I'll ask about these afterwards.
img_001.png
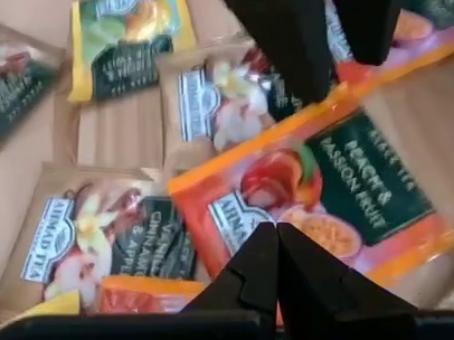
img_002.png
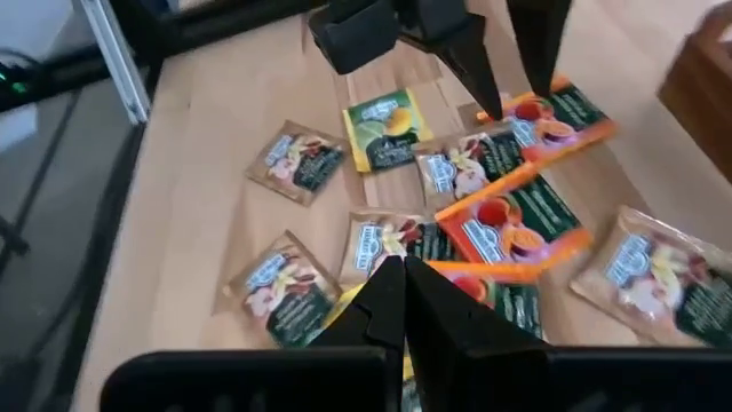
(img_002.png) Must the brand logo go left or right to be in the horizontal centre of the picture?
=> Left.
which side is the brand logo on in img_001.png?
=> Left.
